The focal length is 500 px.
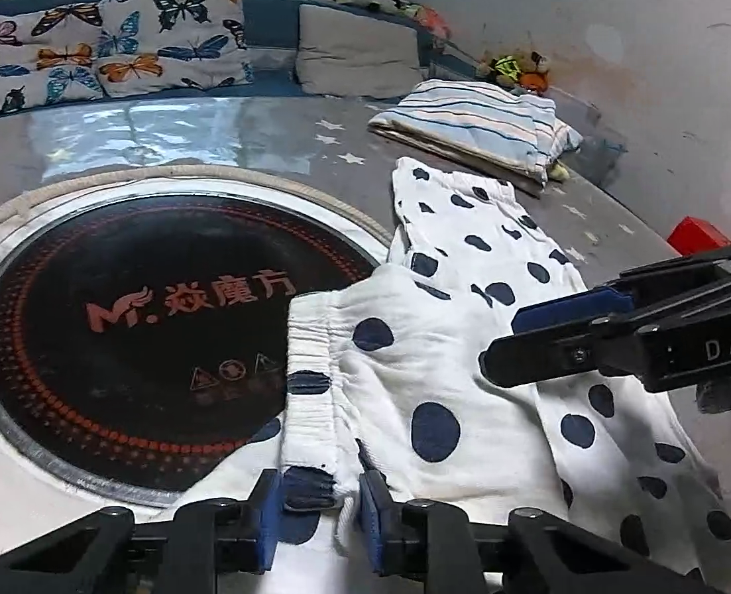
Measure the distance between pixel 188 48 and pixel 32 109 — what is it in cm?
62.0

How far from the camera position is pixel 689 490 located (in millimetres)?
199

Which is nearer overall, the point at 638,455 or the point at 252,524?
the point at 252,524

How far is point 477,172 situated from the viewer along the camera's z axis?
508 millimetres

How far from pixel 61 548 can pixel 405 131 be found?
0.52m

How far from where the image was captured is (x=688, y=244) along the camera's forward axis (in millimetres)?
1291

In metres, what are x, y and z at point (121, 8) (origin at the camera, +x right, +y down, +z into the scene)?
(-0.813, -1.054, 1.372)

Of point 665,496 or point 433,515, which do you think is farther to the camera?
point 665,496

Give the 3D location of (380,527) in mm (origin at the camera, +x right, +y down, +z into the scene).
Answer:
(4, 52, 104)

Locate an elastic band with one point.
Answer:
(311,374)

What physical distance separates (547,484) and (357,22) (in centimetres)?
216.8

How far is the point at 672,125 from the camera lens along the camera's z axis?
153.4 cm

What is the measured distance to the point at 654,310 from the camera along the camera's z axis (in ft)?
0.46

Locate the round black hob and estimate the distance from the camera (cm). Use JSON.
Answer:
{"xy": [132, 334], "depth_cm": 20.7}

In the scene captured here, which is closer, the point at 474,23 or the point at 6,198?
the point at 6,198

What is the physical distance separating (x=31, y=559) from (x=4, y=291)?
196 mm

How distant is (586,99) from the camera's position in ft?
6.01

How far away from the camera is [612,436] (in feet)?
0.73

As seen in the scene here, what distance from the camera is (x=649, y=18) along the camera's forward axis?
1.48 metres
